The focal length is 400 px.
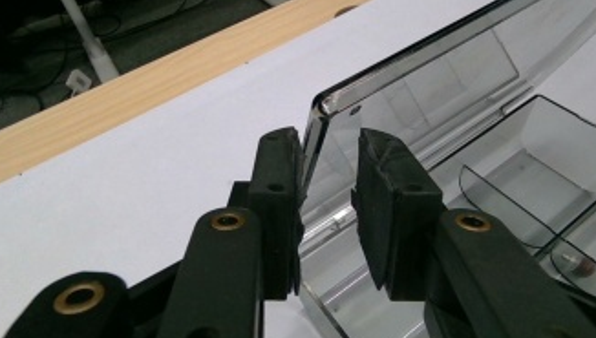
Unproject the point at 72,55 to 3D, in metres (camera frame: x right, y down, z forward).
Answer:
(-0.913, -0.459, 1.588)

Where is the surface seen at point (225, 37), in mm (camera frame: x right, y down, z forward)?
(-79, -143, 428)

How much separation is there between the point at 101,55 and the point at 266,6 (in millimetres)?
715

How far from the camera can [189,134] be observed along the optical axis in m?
0.307

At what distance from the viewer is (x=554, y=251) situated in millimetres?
207

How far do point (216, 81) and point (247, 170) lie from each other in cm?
11.0

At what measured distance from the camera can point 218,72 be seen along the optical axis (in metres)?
0.390

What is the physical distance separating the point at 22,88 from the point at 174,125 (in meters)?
1.518

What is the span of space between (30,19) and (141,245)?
2.009 meters

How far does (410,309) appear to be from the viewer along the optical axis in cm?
20.7

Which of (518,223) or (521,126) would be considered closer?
(518,223)

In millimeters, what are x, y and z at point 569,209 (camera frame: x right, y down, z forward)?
(161, 24, 234)

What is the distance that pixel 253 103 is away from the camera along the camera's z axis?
323 millimetres

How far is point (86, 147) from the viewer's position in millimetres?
309

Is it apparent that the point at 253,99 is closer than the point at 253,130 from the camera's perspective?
No

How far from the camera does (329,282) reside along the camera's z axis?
0.220 metres

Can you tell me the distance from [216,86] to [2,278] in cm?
20.2

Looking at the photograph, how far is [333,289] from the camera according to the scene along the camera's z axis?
0.713ft

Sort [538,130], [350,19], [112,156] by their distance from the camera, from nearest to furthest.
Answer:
[538,130], [112,156], [350,19]

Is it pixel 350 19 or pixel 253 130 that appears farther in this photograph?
pixel 350 19

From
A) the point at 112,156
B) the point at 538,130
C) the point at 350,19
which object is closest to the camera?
the point at 538,130

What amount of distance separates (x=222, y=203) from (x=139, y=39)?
162.4 centimetres

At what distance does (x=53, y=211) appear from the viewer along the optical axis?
10.71 inches
